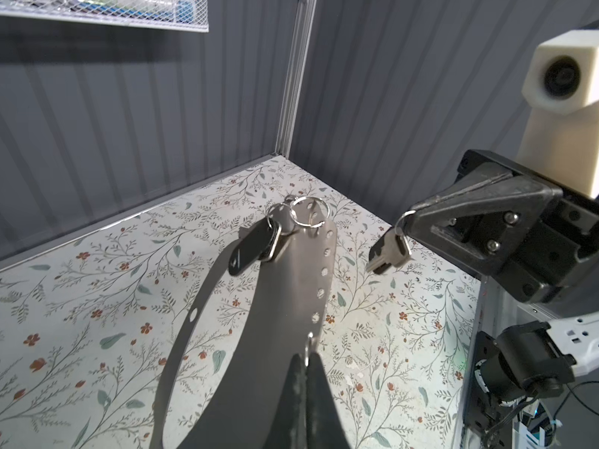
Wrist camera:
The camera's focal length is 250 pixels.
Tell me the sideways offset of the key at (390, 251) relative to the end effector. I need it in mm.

Roughly 62 millimetres right for the key at (390, 251).

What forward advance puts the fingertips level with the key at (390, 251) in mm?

87 millimetres or so.

